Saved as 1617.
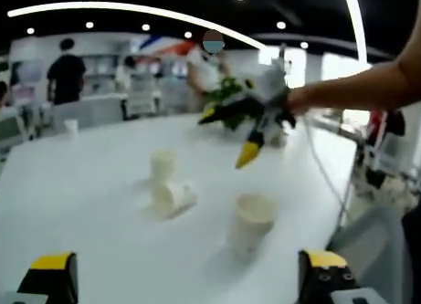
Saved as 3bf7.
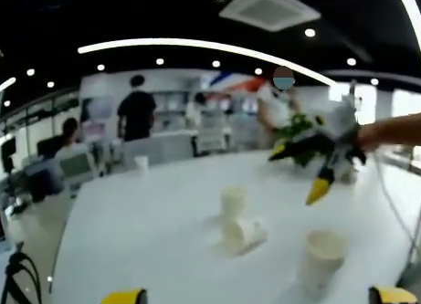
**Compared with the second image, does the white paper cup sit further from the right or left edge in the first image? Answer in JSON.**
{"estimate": "right"}

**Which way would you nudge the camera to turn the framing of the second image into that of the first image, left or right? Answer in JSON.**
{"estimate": "right"}

